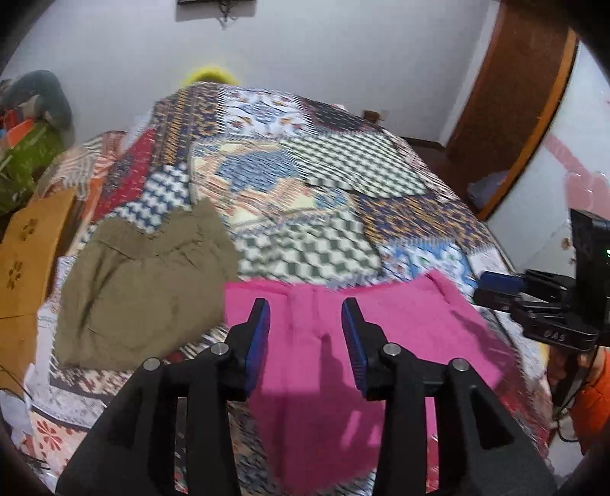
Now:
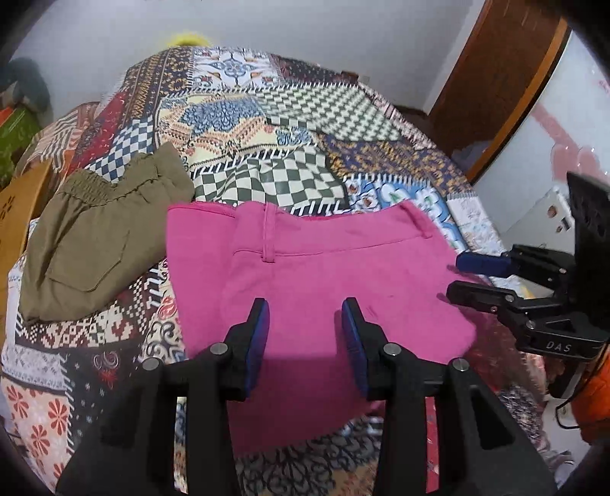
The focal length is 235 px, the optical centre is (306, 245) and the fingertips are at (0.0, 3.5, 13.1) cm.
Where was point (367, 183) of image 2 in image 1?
[399, 249]
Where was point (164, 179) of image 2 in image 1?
[207, 241]
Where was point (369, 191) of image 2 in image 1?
[401, 258]
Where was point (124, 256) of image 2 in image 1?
[174, 321]
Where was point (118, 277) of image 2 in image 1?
[169, 340]
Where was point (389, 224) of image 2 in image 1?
[419, 294]
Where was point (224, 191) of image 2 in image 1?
[272, 263]
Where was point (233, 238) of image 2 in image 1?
[289, 315]
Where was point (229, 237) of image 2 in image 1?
[285, 314]
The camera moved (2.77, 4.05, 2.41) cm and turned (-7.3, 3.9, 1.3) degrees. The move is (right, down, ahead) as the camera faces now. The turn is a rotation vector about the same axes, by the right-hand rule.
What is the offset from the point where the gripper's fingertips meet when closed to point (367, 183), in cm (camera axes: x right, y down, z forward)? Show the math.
In image 1: (399, 249)
Lens distortion: too large to triangulate
Depth ≈ 26.8 cm
Right of the camera ≈ 7.3 cm
Down from the camera ≈ -7.5 cm
From the fingertips = (right, down, depth) - fingertips = (7.3, -7.5, 26.8) - (0.0, 3.5, 13.1) = (7.3, -11.0, 13.7) cm
Between the fingers? no
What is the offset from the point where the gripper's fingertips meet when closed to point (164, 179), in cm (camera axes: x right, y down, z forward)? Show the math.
In image 1: (207, 241)
Lens distortion: too large to triangulate
Depth ≈ 22.5 cm
Right of the camera ≈ -16.3 cm
Down from the camera ≈ -7.6 cm
From the fingertips = (right, down, depth) - fingertips = (-16.3, -7.6, 22.5) - (0.0, 3.5, 13.1) = (-16.3, -11.1, 9.4) cm
Between the fingers? no
